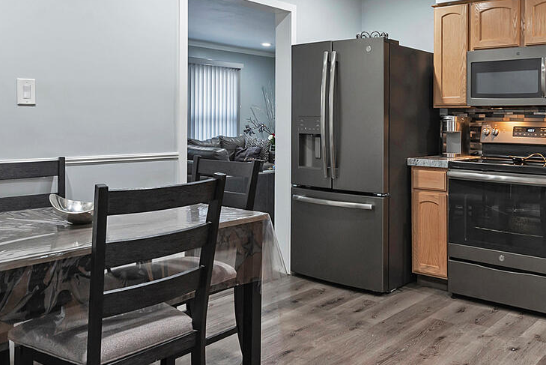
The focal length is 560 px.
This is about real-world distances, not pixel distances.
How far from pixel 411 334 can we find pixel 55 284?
1.93 metres

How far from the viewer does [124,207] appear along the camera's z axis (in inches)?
66.2

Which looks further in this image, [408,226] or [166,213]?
[408,226]

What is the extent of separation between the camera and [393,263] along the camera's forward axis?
12.3 feet

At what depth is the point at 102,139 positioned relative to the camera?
316 centimetres

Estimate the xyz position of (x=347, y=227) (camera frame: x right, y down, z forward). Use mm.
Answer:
(519, 300, 3819)

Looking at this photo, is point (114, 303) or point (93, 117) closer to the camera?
point (114, 303)

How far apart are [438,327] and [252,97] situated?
7509 mm

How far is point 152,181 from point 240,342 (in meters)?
1.25

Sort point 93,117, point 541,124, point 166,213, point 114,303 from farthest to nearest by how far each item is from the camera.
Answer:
1. point 541,124
2. point 93,117
3. point 166,213
4. point 114,303

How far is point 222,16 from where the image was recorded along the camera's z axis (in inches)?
265

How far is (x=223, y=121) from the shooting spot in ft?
32.0

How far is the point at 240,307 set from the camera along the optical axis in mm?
2478

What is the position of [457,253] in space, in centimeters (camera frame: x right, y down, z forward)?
(121, 46, 356)

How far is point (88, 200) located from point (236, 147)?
4668 mm

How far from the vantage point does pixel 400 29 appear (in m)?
4.64

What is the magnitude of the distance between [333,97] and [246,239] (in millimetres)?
1707

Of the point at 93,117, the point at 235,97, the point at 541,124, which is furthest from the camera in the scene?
the point at 235,97

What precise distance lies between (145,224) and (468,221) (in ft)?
7.00

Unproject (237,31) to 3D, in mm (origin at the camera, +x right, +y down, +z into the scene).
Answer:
(-482, -2155, 7798)

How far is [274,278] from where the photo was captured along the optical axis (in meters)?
2.49

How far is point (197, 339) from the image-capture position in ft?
6.57

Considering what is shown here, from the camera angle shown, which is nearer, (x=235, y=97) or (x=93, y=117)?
(x=93, y=117)
